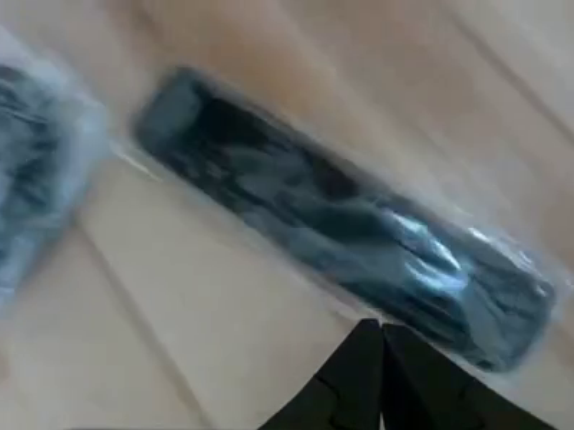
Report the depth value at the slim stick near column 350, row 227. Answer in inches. 4.9 inches
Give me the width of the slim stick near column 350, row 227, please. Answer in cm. 3.0 centimeters
